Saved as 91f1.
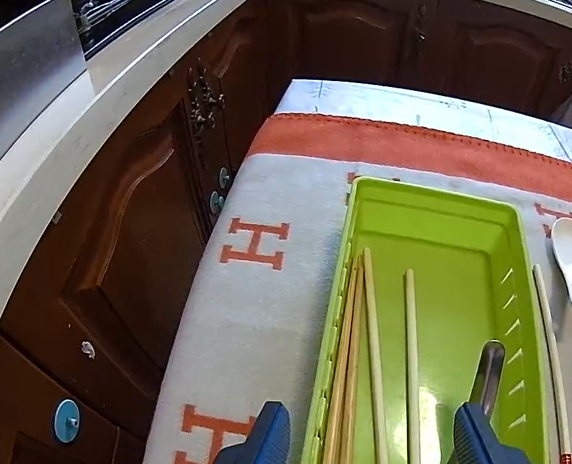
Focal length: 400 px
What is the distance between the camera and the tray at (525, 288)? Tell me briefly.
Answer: Somewhere near 20.5 cm.
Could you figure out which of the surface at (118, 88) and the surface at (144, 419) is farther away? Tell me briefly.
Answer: The more distant is the surface at (144, 419).
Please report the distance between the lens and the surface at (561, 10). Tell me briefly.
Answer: The depth is 63.5 cm.
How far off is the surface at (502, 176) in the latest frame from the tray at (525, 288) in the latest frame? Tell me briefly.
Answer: About 18.0 cm, straight-line.
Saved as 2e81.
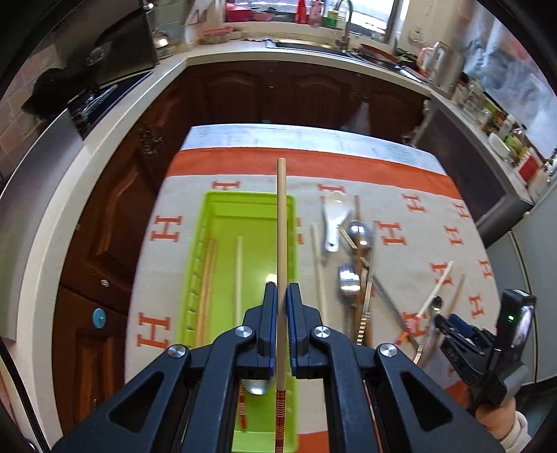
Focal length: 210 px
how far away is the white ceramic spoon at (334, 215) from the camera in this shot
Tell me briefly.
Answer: I'd say 31.1 cm.
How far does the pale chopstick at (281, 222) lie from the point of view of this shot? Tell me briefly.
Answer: The depth is 14.5 cm.
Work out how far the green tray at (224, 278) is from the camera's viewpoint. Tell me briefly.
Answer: Roughly 25.5 cm from the viewpoint.
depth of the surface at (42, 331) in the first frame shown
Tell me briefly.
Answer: Depth: 26.0 cm.
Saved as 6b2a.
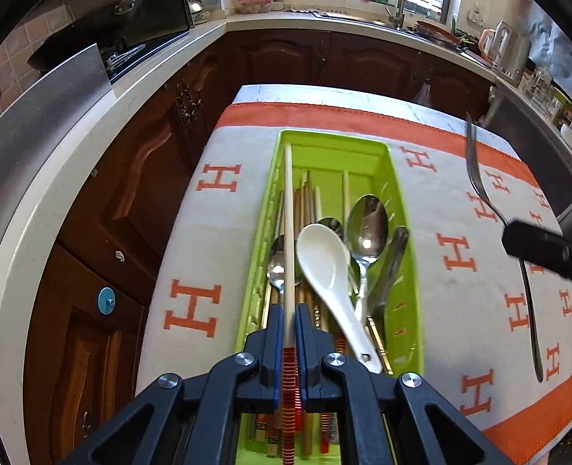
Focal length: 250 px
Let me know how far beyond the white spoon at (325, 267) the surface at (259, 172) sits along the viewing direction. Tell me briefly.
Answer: Around 8.8 cm, I think.
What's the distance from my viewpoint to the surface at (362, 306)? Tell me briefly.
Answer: Maybe 17.1 cm.
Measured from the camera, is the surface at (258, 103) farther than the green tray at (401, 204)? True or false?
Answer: true
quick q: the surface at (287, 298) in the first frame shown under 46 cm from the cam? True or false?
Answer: true
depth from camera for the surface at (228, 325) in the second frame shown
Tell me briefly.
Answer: 22.7 cm or so.
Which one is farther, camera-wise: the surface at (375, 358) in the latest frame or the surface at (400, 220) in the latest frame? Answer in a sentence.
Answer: The surface at (400, 220) in the latest frame is more distant.
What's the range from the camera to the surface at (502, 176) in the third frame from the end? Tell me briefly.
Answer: 34.6 cm, roughly.
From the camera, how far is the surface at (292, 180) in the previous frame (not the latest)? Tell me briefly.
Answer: It's 35.0 cm away.
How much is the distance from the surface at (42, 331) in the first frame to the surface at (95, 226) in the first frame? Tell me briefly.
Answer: 11.1 cm
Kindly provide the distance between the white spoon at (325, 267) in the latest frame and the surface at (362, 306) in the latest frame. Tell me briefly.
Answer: It's about 4.1 cm.
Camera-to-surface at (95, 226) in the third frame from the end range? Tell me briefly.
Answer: 33.9 cm or so.
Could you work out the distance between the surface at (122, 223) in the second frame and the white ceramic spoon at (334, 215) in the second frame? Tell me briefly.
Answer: Best guess: 42.1 cm.
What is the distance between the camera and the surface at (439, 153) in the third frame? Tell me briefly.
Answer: The depth is 31.6 cm.
